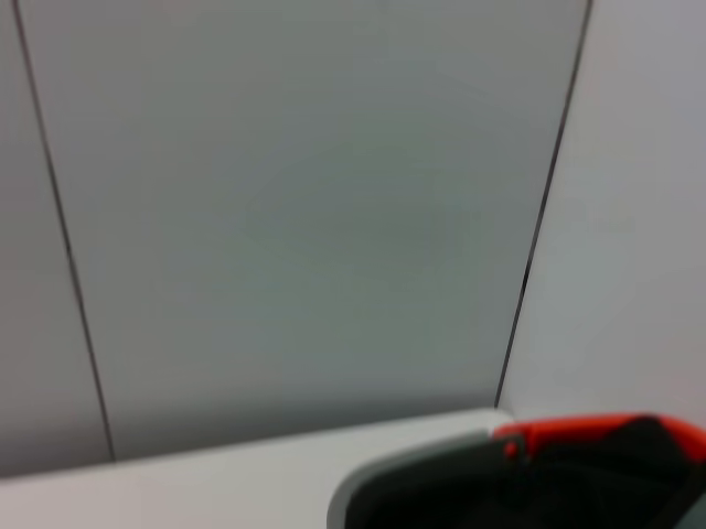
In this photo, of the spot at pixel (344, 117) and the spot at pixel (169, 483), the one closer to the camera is the spot at pixel (344, 117).
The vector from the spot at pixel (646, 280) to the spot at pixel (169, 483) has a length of 425 mm.
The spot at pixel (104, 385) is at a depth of 582 mm.
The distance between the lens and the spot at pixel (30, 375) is 561 mm.
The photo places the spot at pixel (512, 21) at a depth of 487 mm.
